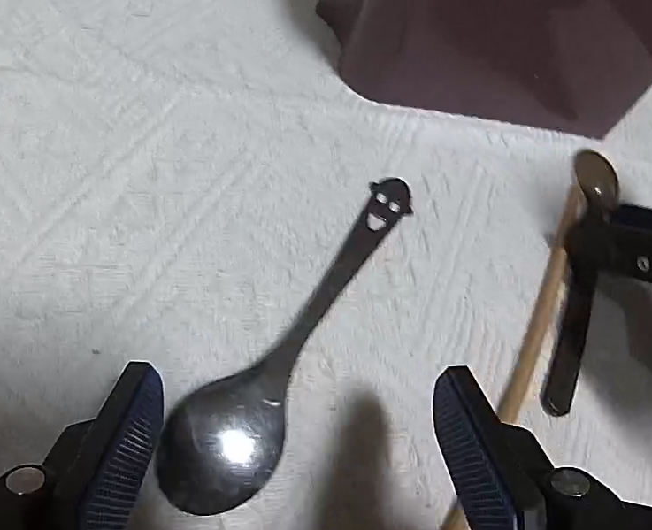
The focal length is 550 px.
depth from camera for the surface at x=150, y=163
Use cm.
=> about 16.5 centimeters
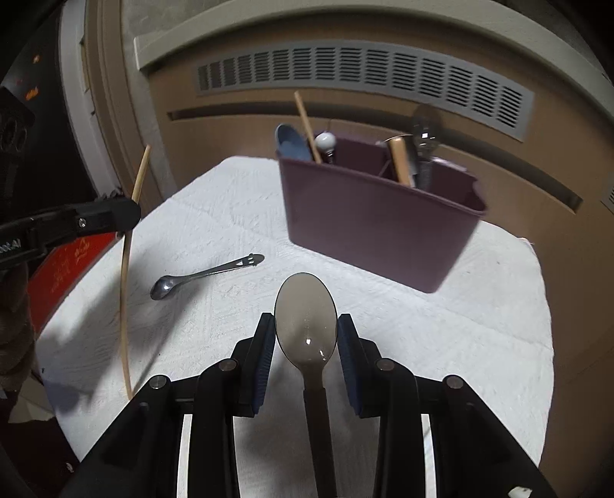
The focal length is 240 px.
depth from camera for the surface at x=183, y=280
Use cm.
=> about 23.2 centimeters
